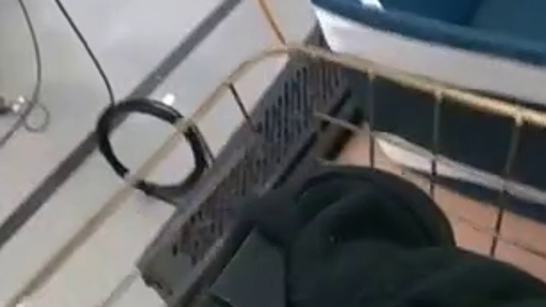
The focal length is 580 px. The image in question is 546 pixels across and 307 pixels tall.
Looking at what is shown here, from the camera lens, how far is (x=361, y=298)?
76mm

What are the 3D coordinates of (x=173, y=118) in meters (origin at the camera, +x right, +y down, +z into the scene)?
(-0.235, -0.082, 1.345)

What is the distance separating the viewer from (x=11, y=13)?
236.9 centimetres

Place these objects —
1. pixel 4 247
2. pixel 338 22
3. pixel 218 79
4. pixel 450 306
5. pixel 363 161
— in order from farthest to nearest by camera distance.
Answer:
pixel 218 79, pixel 4 247, pixel 363 161, pixel 338 22, pixel 450 306

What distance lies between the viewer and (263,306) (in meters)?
0.073

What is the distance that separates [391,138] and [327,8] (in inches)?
3.38

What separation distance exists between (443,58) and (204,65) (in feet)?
5.499

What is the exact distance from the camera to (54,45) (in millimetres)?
2124

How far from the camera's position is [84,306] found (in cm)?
133.5

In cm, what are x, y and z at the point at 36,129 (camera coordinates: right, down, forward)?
(-76.6, -7.8, 181.6)

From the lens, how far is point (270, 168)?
34.5cm

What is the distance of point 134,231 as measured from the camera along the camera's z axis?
144.9cm

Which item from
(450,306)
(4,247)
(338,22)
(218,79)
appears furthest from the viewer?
(218,79)

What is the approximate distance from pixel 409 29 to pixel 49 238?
1454mm

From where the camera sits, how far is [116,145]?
160.5 centimetres

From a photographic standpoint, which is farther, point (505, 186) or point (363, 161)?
point (363, 161)

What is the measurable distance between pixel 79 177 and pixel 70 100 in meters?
0.372

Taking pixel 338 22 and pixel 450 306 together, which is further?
pixel 338 22

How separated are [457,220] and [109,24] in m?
2.039

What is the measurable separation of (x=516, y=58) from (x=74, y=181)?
5.130 feet

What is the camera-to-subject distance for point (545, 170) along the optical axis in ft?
0.814

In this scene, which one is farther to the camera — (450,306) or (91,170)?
(91,170)

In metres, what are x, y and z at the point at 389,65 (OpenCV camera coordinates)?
(0.047, -0.036, 0.236)
